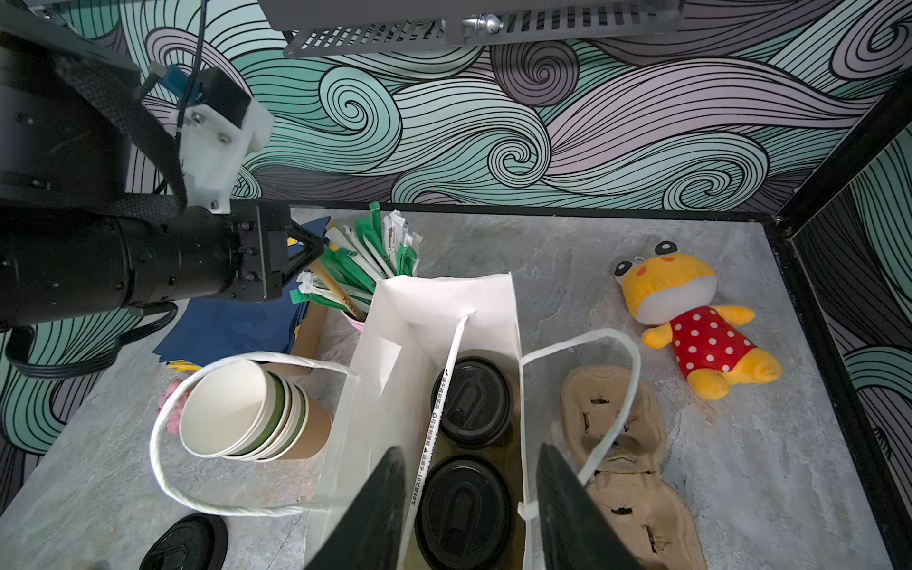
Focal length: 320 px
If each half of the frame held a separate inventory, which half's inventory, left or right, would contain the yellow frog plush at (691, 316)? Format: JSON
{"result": "right"}

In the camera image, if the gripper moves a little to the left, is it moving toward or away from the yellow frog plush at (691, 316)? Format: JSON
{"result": "away from"}

